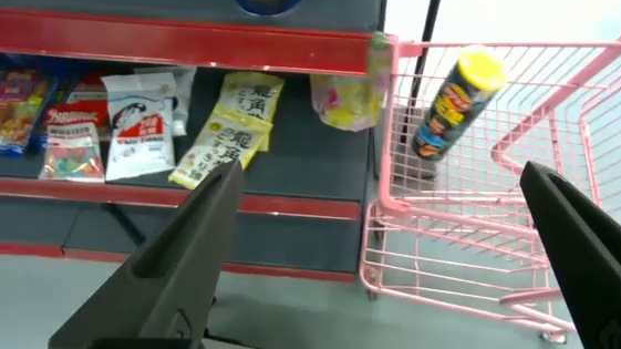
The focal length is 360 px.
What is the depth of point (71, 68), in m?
0.799
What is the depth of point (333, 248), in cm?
106.5
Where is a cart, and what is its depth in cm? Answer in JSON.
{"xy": [613, 127], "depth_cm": 144.9}
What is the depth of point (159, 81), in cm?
74.2
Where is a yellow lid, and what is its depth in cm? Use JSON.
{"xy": [480, 69], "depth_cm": 46.6}
